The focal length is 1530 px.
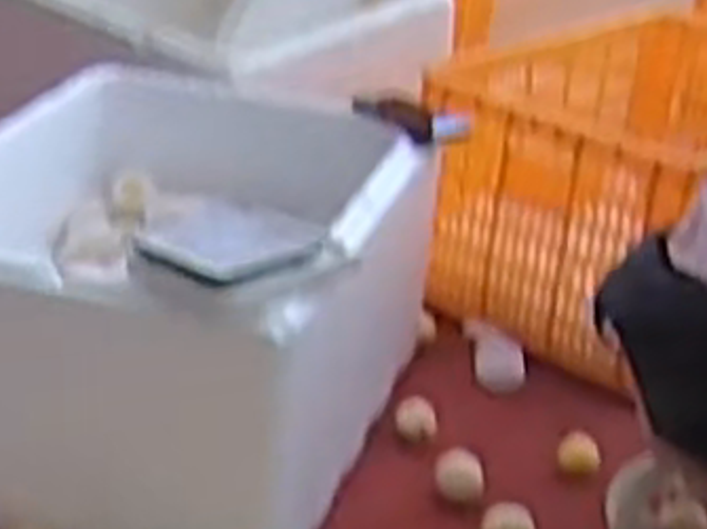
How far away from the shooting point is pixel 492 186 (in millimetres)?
1907

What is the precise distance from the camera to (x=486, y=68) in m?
2.109

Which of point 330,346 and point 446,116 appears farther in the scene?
point 446,116

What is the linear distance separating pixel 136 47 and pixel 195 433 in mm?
829

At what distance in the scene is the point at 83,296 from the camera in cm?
130.9

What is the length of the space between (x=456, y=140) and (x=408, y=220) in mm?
304

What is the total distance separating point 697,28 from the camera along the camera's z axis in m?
2.299

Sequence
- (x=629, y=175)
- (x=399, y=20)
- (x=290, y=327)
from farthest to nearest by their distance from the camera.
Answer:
(x=399, y=20) > (x=629, y=175) > (x=290, y=327)

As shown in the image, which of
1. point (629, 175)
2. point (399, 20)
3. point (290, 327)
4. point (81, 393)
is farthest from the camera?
point (399, 20)

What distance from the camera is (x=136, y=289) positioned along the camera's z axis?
4.282ft

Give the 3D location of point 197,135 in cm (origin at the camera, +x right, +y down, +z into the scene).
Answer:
(-18.8, -15.5, 183.7)

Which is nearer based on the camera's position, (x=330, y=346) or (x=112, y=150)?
(x=330, y=346)

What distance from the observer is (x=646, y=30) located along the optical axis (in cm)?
228.2

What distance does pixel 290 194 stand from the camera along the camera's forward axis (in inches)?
72.17

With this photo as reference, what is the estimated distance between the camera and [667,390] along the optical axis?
132.6cm

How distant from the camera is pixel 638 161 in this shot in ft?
5.809

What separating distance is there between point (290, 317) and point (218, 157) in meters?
0.577

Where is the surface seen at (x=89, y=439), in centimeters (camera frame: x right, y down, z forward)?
(-25.9, 17.2, 148.3)

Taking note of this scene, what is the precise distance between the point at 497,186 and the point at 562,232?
0.355ft

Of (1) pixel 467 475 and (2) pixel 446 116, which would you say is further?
(2) pixel 446 116

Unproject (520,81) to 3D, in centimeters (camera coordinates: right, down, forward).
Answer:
(22.9, -25.3, 213.5)

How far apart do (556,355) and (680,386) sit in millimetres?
549

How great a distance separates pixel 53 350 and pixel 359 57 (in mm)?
828
